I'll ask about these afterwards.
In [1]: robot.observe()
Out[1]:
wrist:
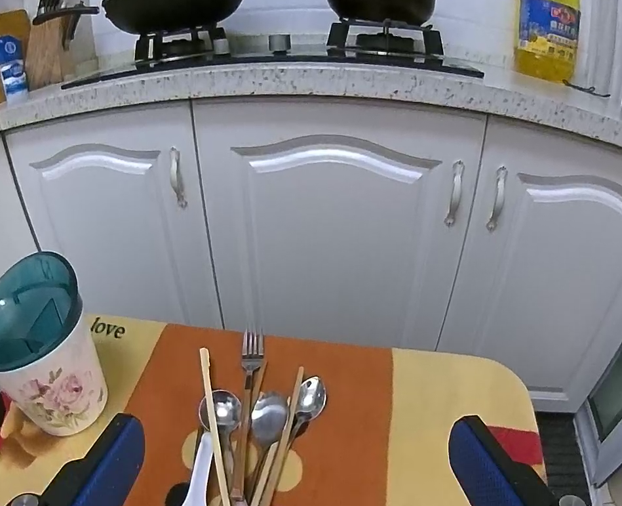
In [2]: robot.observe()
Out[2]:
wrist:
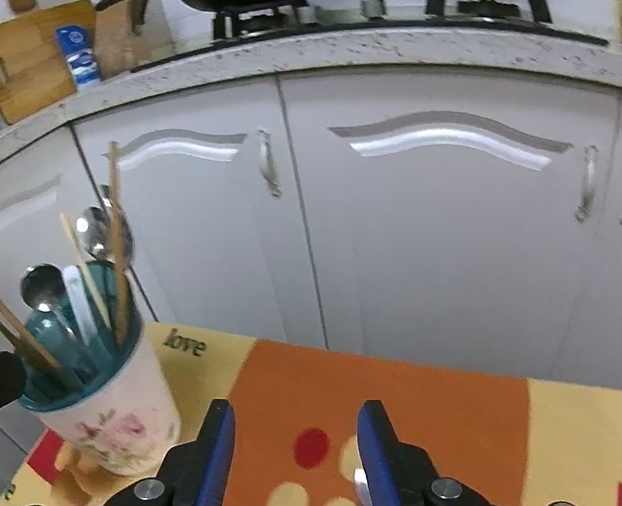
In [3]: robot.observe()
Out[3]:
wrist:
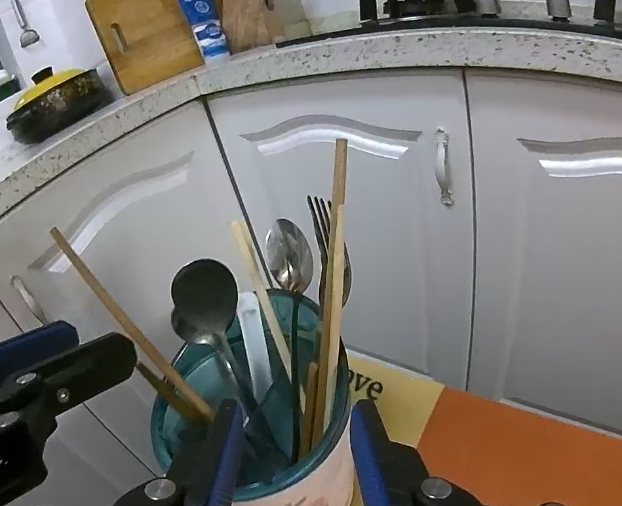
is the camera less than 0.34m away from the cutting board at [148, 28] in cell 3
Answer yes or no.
no

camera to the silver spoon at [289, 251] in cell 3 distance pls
Close to 0.236m.

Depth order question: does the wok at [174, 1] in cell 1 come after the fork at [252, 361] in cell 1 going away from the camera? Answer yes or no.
yes

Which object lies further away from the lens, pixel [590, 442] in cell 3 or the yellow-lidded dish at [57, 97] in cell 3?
I'd go with the yellow-lidded dish at [57, 97] in cell 3.

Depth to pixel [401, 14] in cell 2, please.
0.870m, roughly.

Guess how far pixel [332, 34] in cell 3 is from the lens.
Looks like 0.547m.

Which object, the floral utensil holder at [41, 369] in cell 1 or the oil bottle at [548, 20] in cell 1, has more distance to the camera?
The oil bottle, I'd say.

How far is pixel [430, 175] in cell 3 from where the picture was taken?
That's 0.529m.

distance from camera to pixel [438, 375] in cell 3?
Roughly 0.756m.

